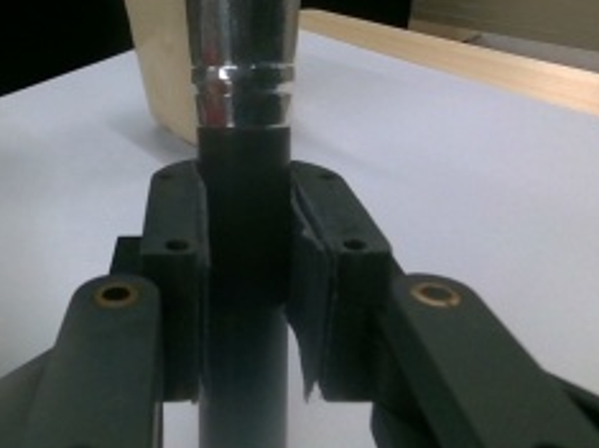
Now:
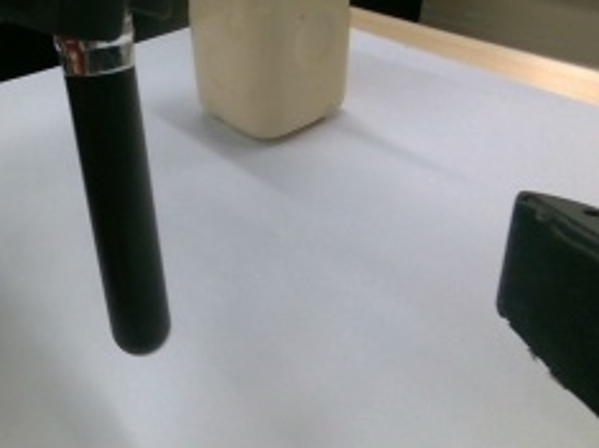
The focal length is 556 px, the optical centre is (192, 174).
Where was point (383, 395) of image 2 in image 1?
hidden
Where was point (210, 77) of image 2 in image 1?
[155, 91]
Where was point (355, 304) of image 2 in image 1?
hidden
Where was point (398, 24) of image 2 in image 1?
[359, 24]
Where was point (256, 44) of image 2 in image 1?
[187, 59]
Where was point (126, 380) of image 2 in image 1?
hidden
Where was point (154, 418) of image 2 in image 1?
hidden
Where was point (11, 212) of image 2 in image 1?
out of view
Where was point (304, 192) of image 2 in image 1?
hidden
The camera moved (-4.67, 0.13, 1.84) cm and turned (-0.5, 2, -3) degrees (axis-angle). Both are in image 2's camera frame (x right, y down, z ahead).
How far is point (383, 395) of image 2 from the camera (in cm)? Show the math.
Same point in image 1: hidden, so can't triangulate
Estimated depth ≈ 19.6 cm
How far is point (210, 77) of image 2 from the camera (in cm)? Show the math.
Same point in image 1: (155, 91)
Lens distortion: small
With the camera's turn undone = (155, 91) rotated by (0.5, -2, 3) degrees = (140, 83)
Shift in x = 140 - 210 = -70 px
Pixels from centre = 140 - 192 = -52 px
Depth = (focal length × move right - pixels from centre × move ahead) / shift = (556 × (-4.67) - (-52) × 1.84) / (-70) = (-2596.52 - (-95.68)) / (-70) = -2500.84 / (-70) = 35.7 cm
